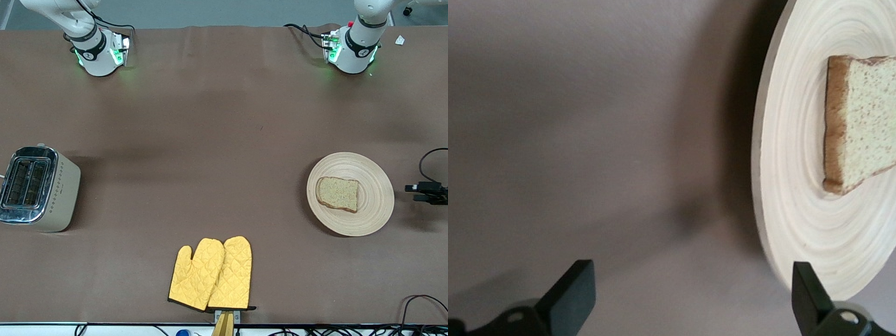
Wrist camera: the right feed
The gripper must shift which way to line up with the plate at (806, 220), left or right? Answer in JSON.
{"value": "right"}
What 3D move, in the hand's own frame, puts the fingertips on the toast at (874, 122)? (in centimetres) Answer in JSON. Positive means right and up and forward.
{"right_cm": 15.2, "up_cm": 7.9, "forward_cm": 14.0}
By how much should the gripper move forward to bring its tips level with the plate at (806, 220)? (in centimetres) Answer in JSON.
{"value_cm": 11.1}
